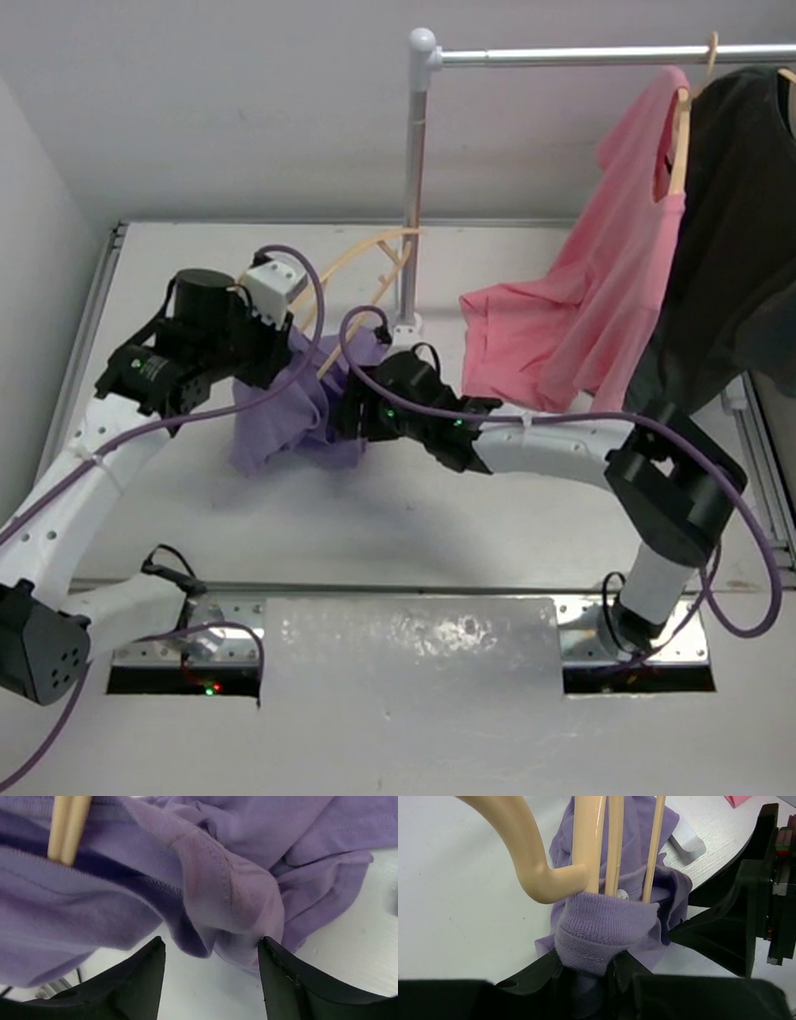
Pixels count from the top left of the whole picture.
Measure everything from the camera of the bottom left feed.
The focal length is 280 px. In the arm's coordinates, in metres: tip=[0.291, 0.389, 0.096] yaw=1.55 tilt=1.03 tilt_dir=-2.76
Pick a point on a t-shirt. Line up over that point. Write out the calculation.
T-shirt: pixel (232, 898)
Where the gripper would land: (214, 942)
Error right in the picture ≈ 0.028 m
Error up in the picture ≈ 0.022 m
Picture right, in the arm's axes = (cos(yaw), sin(yaw)) = (cos(1.55), sin(1.55)) = (0.021, 1.000)
Picture up, in the arm's axes = (-sin(yaw), cos(yaw)) = (-1.000, 0.021)
Move = error right × picture right + error up × picture up = 0.028 × (0.021, 1.000) + 0.022 × (-1.000, 0.021) = (-0.021, 0.028) m
Goal = tip + move = (0.291, 0.389) + (-0.021, 0.028) = (0.270, 0.417) m
Length of the move = √((-0.021)² + 0.028²) = 0.035 m
Lined up before the move (within 0.02 m)? 0.035 ≥ 0.02, so no
